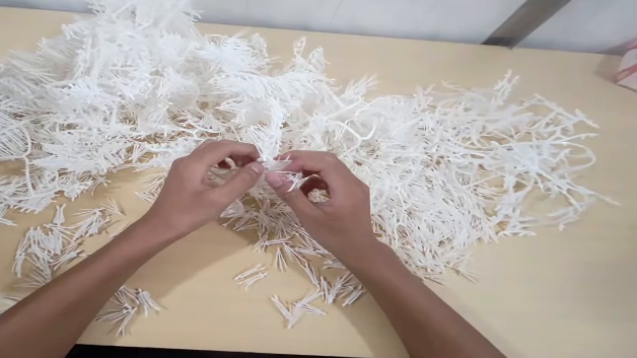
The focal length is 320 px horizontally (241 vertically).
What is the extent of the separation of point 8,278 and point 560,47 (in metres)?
0.934

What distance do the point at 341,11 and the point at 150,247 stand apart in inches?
22.33

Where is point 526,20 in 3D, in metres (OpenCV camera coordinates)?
(0.321, -0.342, 0.613)

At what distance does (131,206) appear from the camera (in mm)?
320

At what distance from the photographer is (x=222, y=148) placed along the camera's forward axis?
24.6 cm

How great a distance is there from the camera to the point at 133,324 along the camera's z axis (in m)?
0.272

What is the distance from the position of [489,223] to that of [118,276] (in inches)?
16.04

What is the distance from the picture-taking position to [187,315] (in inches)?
11.41

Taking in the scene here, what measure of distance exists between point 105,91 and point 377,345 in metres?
0.418

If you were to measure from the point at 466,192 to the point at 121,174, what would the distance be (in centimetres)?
41.4

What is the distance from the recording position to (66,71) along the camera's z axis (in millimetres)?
281

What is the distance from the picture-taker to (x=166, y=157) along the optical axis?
32.0cm

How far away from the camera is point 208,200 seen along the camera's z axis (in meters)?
0.247

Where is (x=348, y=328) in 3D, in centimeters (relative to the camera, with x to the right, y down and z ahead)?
(2.3, 18.8, 33.4)

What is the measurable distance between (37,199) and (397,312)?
374 mm

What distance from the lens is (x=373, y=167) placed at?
0.421 metres

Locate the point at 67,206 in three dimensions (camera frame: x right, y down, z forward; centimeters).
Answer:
(-27.3, 4.1, 29.7)

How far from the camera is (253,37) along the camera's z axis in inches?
14.19
